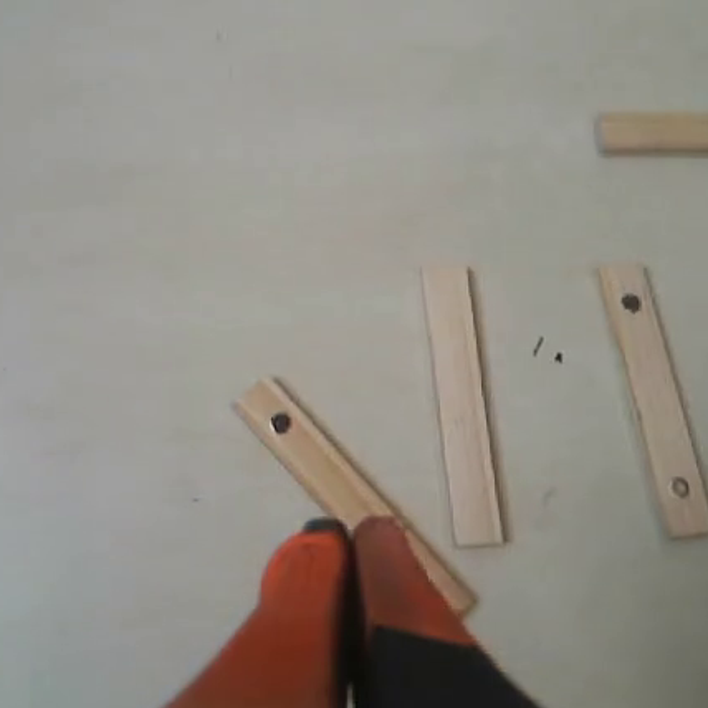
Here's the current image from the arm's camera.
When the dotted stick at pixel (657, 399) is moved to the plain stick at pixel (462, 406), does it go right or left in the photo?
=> left
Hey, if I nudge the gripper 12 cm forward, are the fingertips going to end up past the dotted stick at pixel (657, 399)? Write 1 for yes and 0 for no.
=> 0
